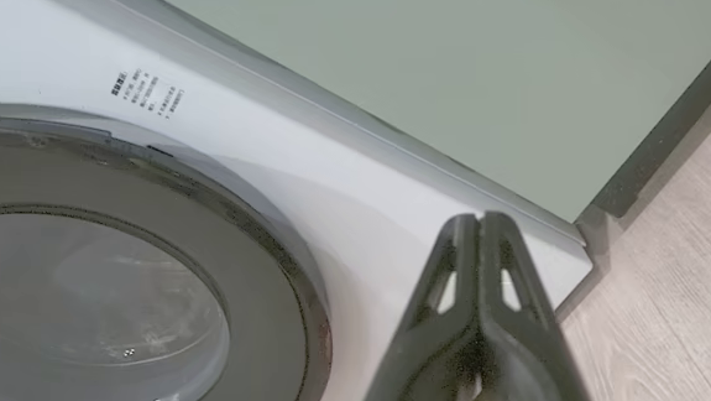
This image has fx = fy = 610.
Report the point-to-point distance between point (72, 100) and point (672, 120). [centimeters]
57.7 cm.
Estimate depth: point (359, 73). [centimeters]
55.8 cm.
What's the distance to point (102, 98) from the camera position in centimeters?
54.3 cm.
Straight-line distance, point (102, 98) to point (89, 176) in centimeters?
6.5 cm.
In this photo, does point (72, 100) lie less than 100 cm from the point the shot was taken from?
Yep.
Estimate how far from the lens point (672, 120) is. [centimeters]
61.5 cm.
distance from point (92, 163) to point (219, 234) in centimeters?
11.6 cm.
